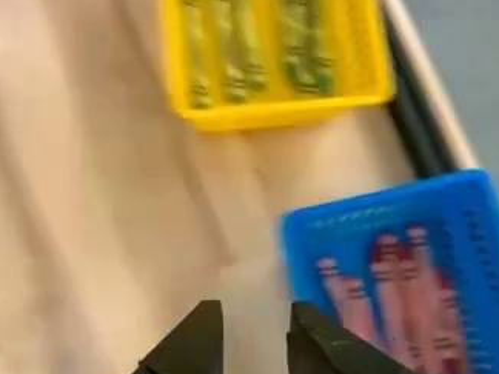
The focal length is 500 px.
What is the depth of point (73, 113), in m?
0.31
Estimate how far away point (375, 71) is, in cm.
26.6
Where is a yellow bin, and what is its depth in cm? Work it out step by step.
Location: (367, 40)
Edges: (164, 52), (387, 52)
Size in the image = 387 − 164 = 223 px
Physical size ≈ 11.8 cm
Distance from the camera = focal length × physical size / size in the image = 500 × 11.8 / 223 = 26.5 cm
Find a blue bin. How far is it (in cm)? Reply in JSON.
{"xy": [428, 287], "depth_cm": 29.2}
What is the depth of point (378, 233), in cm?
29.7
